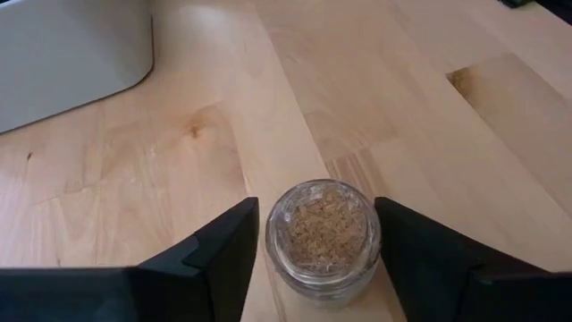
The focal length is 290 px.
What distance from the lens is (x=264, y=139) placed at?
160 millimetres

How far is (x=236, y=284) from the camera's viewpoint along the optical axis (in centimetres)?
7.9

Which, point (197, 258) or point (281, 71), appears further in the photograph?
point (281, 71)

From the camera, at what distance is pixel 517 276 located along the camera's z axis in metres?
0.05

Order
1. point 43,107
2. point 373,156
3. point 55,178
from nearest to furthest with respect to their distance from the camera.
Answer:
point 373,156, point 55,178, point 43,107

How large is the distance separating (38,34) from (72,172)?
0.08 meters

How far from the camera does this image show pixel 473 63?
16.2 centimetres

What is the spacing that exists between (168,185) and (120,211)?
0.03 metres

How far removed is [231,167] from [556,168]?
0.501 ft

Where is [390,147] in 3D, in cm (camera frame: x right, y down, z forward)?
(5.1, -0.8, 14.6)

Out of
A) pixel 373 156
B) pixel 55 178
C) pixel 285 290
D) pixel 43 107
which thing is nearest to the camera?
pixel 285 290

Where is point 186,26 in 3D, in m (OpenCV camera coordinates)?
(-0.078, -0.104, 0.219)

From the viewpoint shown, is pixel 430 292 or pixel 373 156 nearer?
pixel 430 292

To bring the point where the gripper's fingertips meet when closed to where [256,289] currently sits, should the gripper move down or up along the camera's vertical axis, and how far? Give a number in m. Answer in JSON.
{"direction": "down", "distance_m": 0.035}

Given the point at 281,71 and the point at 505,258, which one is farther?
the point at 281,71

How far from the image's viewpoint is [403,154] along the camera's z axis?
143 mm

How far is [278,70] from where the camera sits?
18.3cm

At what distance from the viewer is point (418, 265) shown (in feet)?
0.25

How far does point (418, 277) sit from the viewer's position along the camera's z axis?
0.247 ft

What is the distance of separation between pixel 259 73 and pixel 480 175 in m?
0.13

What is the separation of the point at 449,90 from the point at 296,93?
8.4 centimetres

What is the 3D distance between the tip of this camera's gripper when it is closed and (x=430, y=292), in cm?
4.8

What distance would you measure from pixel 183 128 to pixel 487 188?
0.16m

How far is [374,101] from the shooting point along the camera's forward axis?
0.526 ft

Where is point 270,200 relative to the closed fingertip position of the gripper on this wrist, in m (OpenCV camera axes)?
(-0.019, -0.001, 0.033)

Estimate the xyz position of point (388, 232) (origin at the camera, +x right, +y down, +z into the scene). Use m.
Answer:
(0.032, 0.022, 0.092)

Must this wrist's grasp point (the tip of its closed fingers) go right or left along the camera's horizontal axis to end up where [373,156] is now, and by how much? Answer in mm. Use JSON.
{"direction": "right", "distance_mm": 32}
